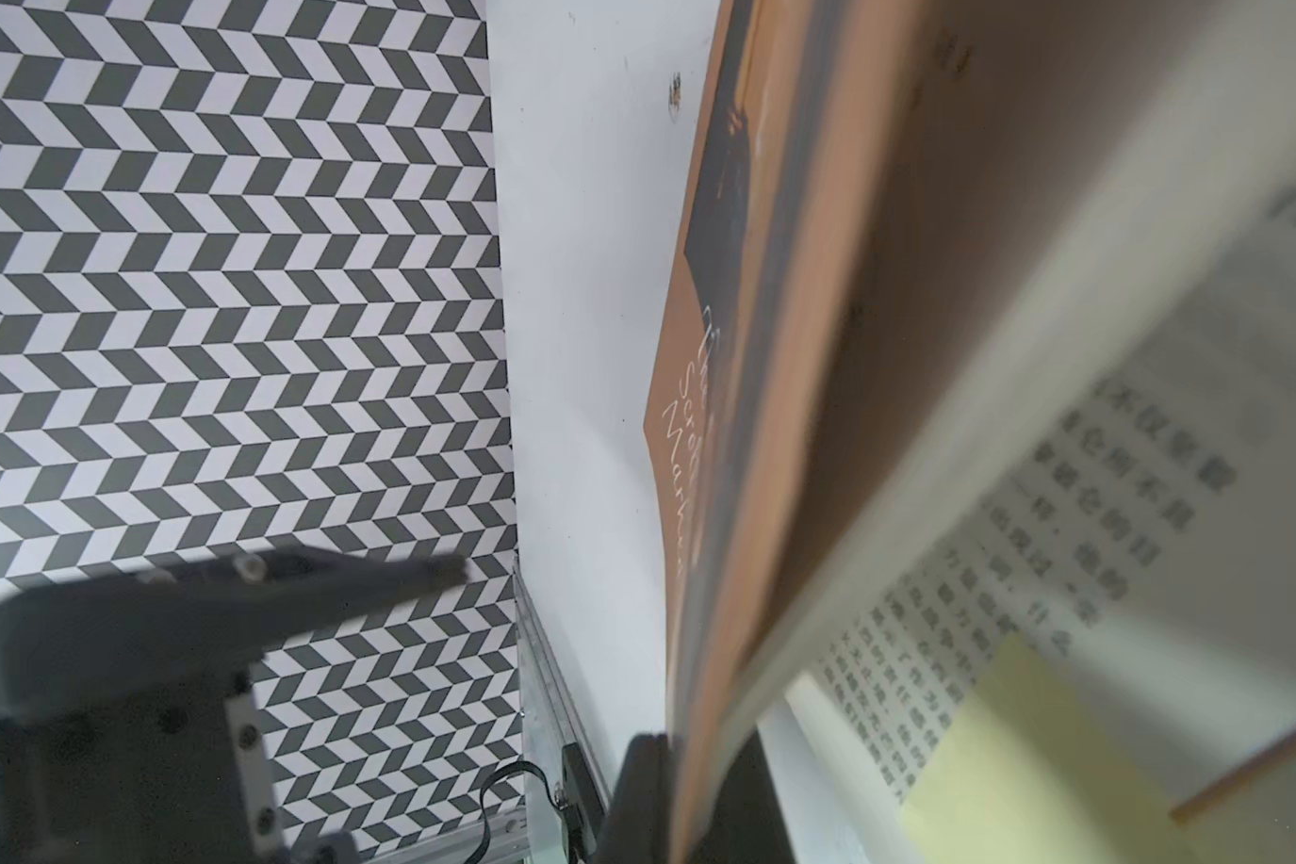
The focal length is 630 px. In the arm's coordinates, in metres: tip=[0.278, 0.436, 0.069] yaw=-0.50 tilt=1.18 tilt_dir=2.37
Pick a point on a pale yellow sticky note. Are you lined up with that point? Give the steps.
Pale yellow sticky note: at (1029, 770)
Where the gripper would land, going straight down: (924, 649)
Offset right in the image ≈ 0.022 m
Offset up in the image ≈ -0.006 m
Image right, in the arm's axes = (cos(yaw), sin(yaw)) = (cos(-0.50), sin(-0.50)) = (0.878, -0.479)
Image up, in the arm's axes = (-sin(yaw), cos(yaw)) = (0.479, 0.878)
Move = offset right * image right + offset up * image up = 0.022 * (0.878, -0.479) + (-0.006) * (0.479, 0.878) = (0.016, -0.016) m
Goal = tip + move = (0.278, 0.436) + (0.016, -0.016) = (0.294, 0.420) m
Distance to move = sqrt(0.016^2 + (-0.016)^2) = 0.023 m
Lined up (within 0.02 m)? 0.023 >= 0.02, so no
